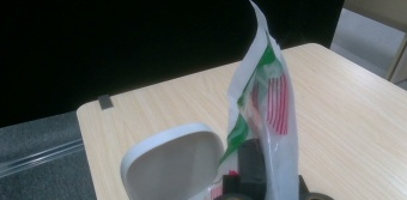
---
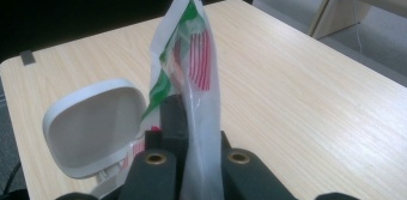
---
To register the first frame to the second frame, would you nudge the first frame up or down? Up
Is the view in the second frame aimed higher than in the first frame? No
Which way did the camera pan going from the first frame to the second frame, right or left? Right
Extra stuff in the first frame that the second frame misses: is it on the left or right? Left
